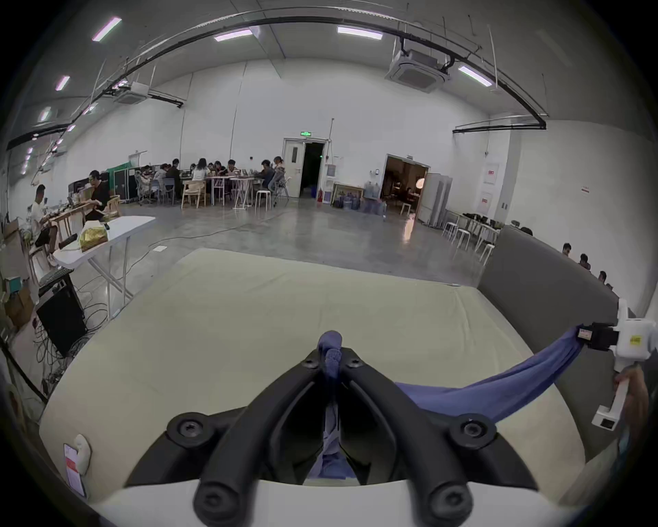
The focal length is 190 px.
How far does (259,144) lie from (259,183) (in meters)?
2.323

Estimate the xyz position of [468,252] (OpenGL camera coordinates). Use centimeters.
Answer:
(357.3, 29.4, -417.3)

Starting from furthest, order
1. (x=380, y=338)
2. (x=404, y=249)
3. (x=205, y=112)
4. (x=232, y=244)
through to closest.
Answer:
(x=205, y=112), (x=404, y=249), (x=232, y=244), (x=380, y=338)

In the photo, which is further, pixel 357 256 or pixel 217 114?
pixel 217 114

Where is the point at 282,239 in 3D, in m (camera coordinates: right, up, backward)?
(-0.728, 0.374, -2.949)

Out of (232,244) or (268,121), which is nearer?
(232,244)

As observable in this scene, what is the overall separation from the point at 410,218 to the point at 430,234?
1820mm

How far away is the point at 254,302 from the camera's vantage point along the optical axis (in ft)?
2.474

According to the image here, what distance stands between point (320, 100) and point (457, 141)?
17.094ft

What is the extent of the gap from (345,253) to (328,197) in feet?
13.670

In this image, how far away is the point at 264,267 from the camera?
3.345ft

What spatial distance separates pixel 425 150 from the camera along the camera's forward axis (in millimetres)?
5701

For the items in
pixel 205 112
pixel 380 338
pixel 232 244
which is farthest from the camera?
pixel 205 112

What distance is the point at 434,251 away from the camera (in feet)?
12.332

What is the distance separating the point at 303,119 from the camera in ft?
17.430

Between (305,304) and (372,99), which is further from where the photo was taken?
(372,99)

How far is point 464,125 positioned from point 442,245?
5.063 m

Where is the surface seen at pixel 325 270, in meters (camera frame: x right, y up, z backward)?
(-0.022, -0.034, -1.094)

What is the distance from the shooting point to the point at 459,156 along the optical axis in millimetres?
5647

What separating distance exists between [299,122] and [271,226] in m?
4.432

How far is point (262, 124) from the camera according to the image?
5.315 metres

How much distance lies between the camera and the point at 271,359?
534mm

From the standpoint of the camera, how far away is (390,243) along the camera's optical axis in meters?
3.668
